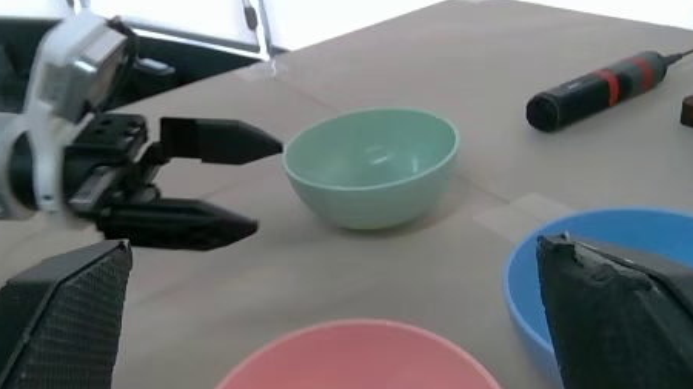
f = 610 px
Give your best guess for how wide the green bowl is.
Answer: 4.7 inches
